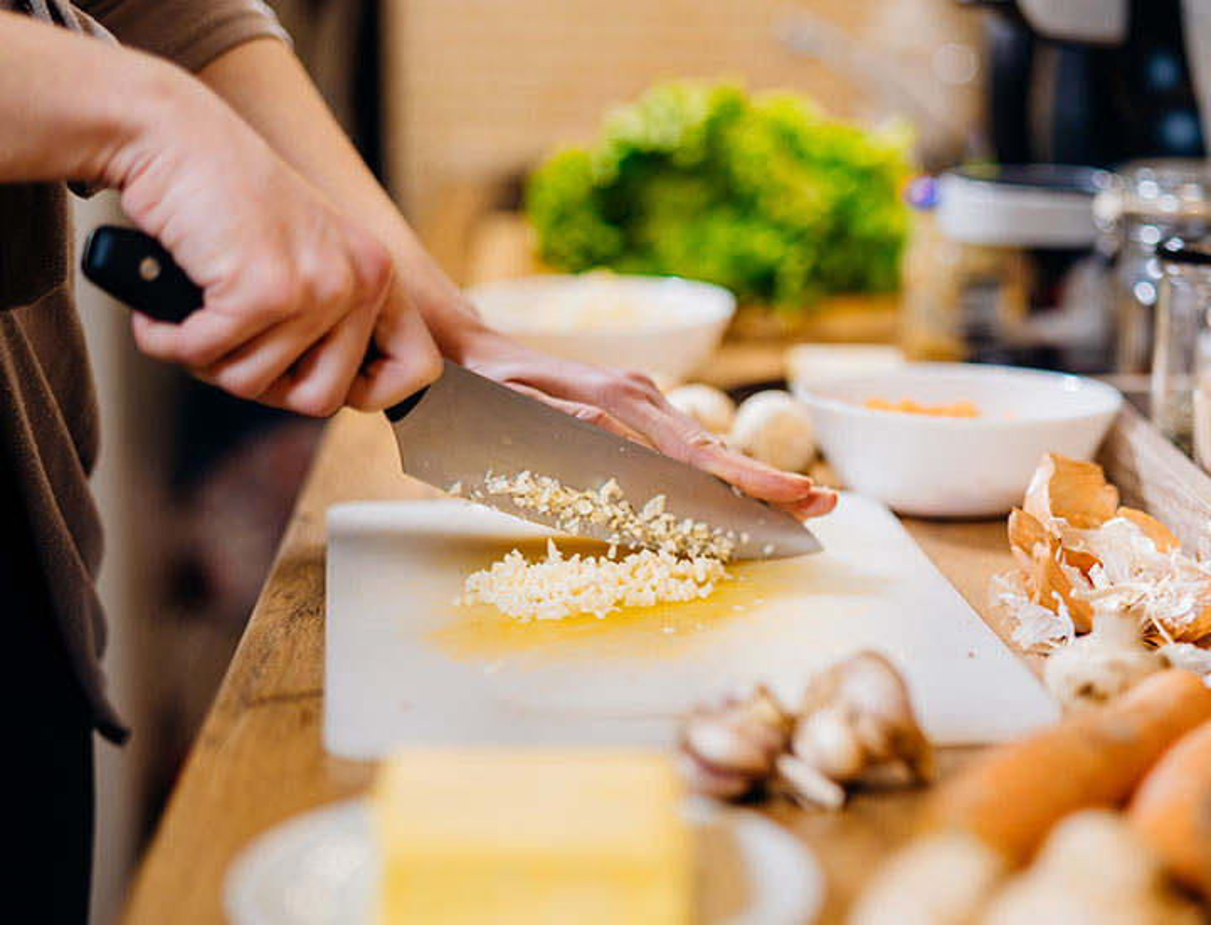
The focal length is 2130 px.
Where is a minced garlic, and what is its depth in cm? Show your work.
Location: (587, 584)
Edges: (463, 591), (725, 574)
Size in the image = sqrt((725 - 463)^2 + (591 - 574)^2) = 263 px
True size: about 10.3 cm
Distance = focal length * true size / size in the image = 2130 * 10.3 / 263 = 83.4 cm
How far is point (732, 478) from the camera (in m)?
0.881
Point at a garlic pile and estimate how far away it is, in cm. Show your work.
Location: (809, 739)
Edges: (682, 761), (915, 718)
Size in the image = sqrt((915 - 682)^2 + (761 - 718)^2) = 237 px
True size: about 7.6 cm
Distance = focal length * true size / size in the image = 2130 * 7.6 / 237 = 68.3 cm
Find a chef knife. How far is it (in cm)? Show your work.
Location: (486, 428)
Edges: (83, 261), (814, 549)
Size in the image = sqrt((814 - 83)^2 + (549 - 261)^2) = 786 px
True size: about 31.7 cm
Distance = focal length * true size / size in the image = 2130 * 31.7 / 786 = 85.9 cm
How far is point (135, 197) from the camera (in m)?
0.720
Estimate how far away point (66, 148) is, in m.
0.717
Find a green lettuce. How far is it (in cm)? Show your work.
Location: (730, 197)
Edges: (528, 187), (902, 204)
Size in the image = sqrt((902 - 528)^2 + (204 - 187)^2) = 374 px
True size: about 25.8 cm
Distance = focal length * true size / size in the image = 2130 * 25.8 / 374 = 146.9 cm
